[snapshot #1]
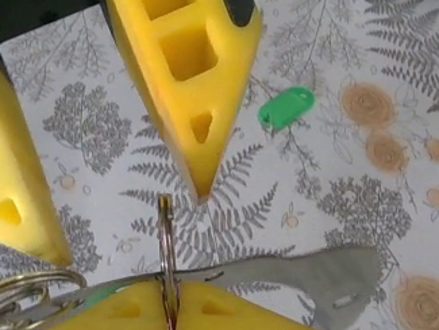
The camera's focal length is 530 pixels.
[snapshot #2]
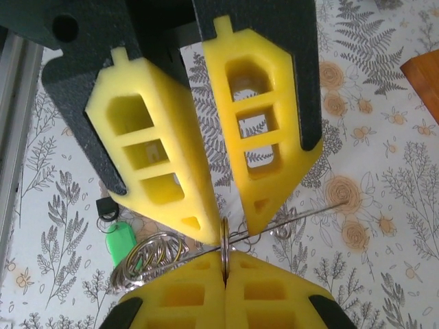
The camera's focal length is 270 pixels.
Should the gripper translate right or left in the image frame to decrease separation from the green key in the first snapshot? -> Right
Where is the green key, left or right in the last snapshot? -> Left
